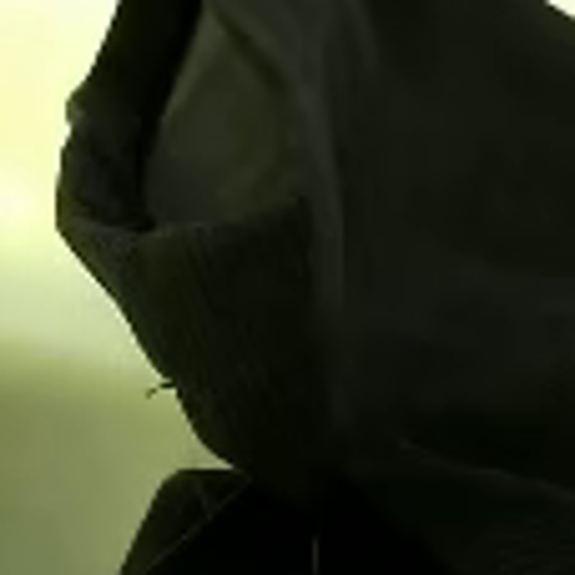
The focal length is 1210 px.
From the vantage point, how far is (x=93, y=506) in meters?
0.361

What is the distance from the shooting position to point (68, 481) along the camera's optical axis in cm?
36.1

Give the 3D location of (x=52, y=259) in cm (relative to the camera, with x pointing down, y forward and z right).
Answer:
(-0.8, 35.6, -6.9)

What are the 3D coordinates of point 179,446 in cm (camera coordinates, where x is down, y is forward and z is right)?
(4.7, 35.8, -3.2)

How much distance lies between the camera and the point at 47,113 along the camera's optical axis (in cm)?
35.2

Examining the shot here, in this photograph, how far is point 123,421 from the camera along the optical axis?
0.358 m

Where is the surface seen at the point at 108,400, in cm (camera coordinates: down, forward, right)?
(3.4, 35.8, -5.3)

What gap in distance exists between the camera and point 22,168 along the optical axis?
0.355 m

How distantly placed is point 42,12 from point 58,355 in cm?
10.0

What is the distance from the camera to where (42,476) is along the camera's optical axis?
361 millimetres

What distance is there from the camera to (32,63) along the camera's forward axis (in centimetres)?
35.1

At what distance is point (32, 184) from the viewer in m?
0.355

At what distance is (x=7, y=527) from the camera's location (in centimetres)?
36.2
